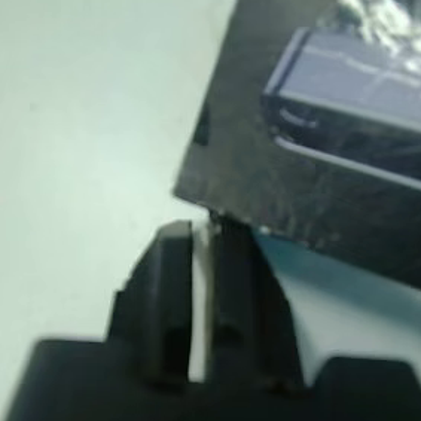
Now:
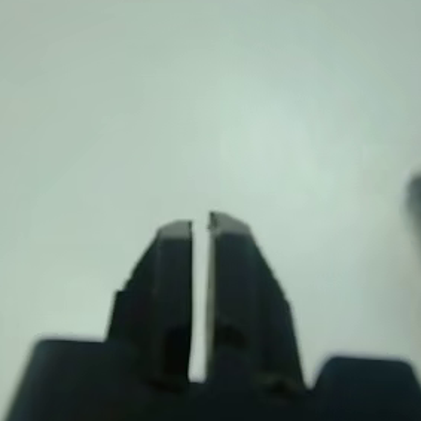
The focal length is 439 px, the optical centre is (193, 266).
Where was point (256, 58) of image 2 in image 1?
out of view
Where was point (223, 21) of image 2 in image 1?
out of view
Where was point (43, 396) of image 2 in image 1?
on the gripper
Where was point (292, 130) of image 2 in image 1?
out of view
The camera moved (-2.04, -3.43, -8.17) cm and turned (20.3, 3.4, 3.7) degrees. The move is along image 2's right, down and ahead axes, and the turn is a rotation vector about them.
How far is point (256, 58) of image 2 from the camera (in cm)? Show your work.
In image 1: out of view, so can't triangulate
Depth ≈ 23.1 cm
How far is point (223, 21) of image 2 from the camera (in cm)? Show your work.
In image 1: out of view, so can't triangulate
Depth ≈ 24.4 cm
